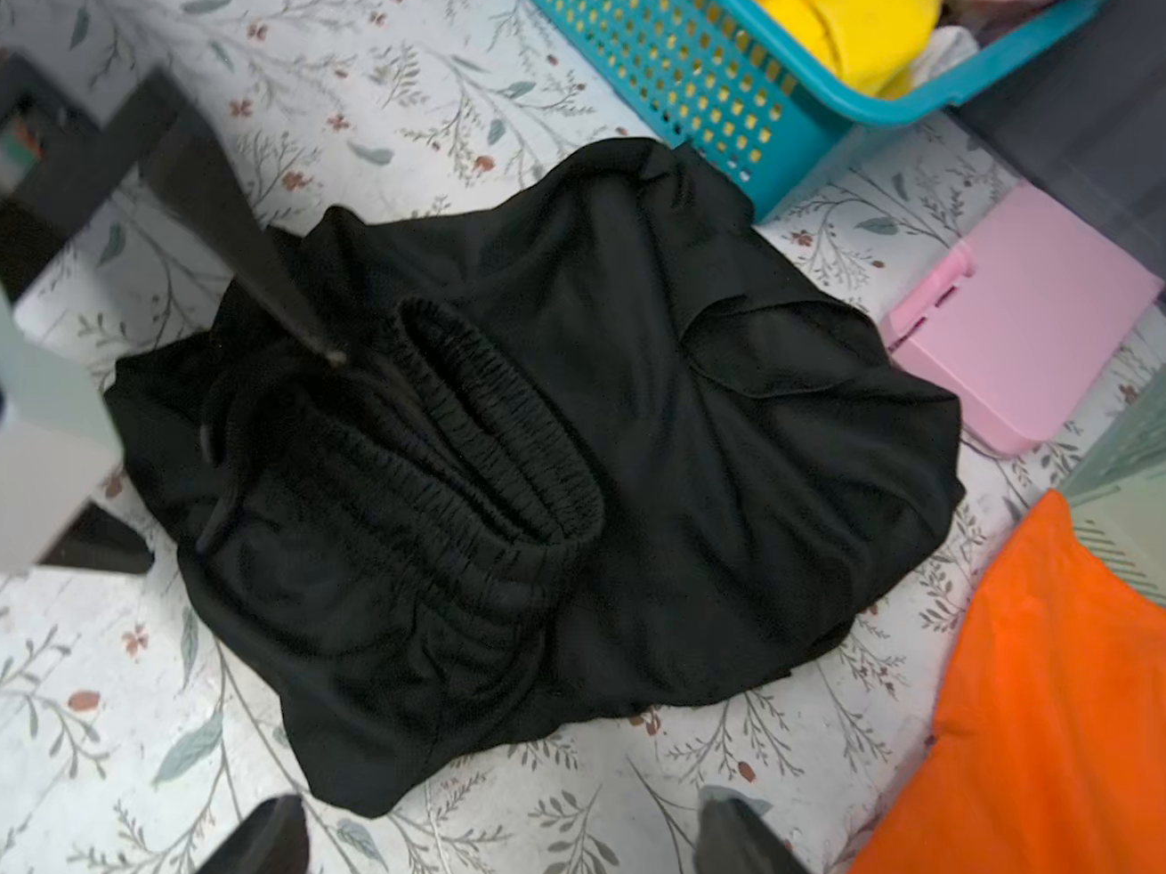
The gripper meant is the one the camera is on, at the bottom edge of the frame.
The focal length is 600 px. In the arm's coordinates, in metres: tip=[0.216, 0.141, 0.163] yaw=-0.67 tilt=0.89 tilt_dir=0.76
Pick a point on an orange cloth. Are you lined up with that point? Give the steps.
Orange cloth: pixel (1126, 861)
Going straight down, the gripper lands at: (446, 796)
Gap right in the image ≈ 0.291 m
Gap up in the image ≈ -0.023 m
Image right, in the arm's axes = (cos(yaw), sin(yaw)) = (cos(-0.67), sin(-0.67)) = (0.784, -0.621)
Image up, in the arm's axes = (-sin(yaw), cos(yaw)) = (0.621, 0.784)
Move = gap right · image right + gap up · image up = 0.291 · (0.784, -0.621) + (-0.023) · (0.621, 0.784) = (0.214, -0.199) m
New position = tip + move = (0.216, 0.141) + (0.214, -0.199) = (0.430, -0.058) m
Distance to move = √(0.214² + (-0.199)²) = 0.292 m
Lined up (within 0.02 m)? 0.292 ≥ 0.02, so no
